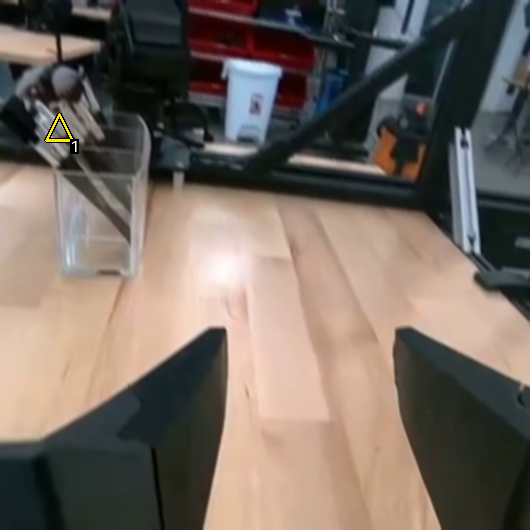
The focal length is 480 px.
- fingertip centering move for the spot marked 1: 14.4 centimeters to the left and 3.7 centimeters up
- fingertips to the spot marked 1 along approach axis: 21.6 centimeters
